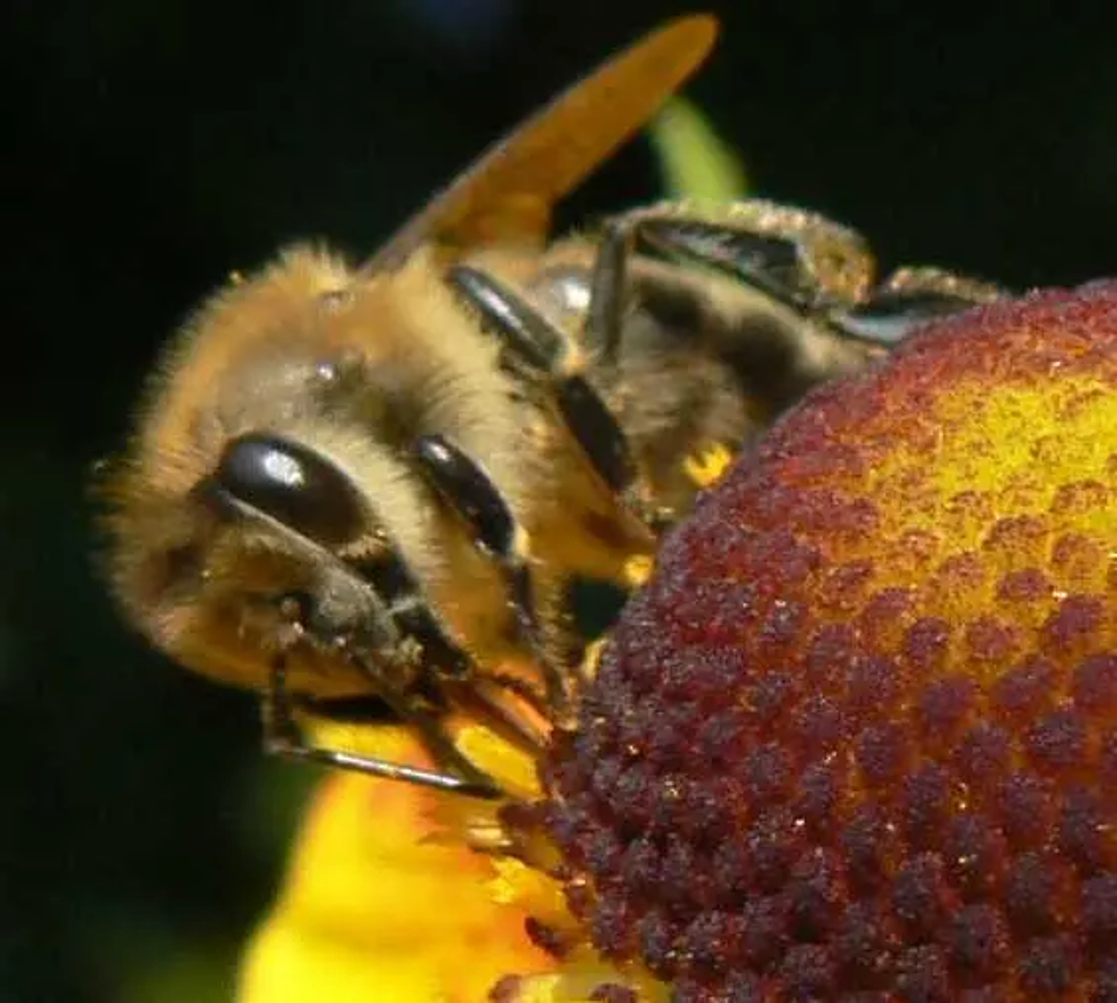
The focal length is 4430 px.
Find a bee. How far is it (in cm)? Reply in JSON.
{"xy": [475, 428], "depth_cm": 5.9}
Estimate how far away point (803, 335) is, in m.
0.062
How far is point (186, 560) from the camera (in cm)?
5.8
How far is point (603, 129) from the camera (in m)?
0.063
